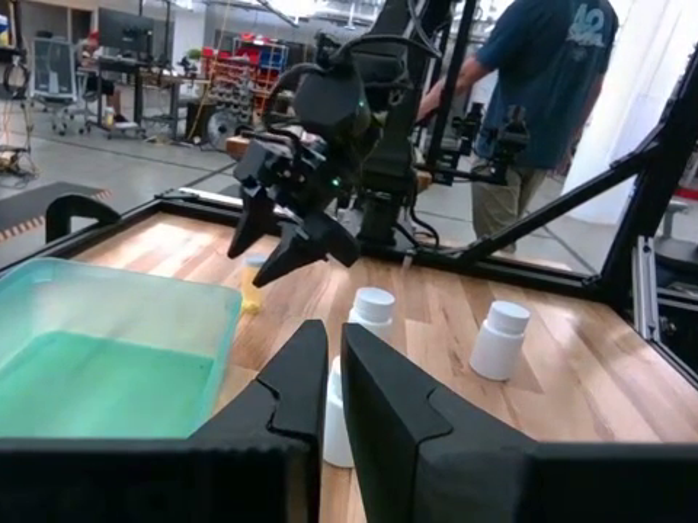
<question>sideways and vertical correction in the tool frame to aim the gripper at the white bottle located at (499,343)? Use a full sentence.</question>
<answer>Move the gripper 18.7 cm to the right and 17.0 cm down.</answer>
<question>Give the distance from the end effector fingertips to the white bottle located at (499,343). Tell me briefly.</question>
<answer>About 39.7 cm.</answer>
